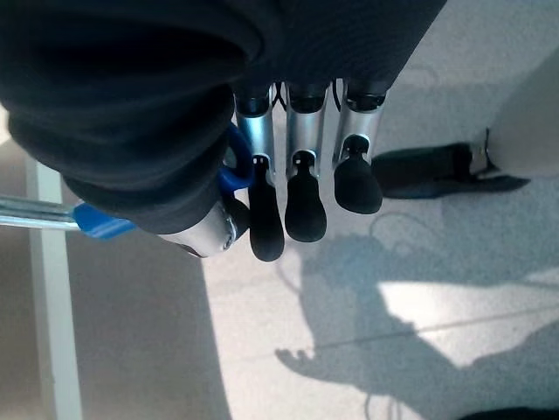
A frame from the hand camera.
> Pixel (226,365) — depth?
Roughly 46.0 centimeters from the viewpoint.
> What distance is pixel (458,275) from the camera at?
Close to 39.5 centimeters.
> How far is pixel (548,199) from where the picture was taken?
I'd say 38.3 centimeters.
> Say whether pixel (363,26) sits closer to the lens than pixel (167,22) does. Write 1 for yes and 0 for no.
0
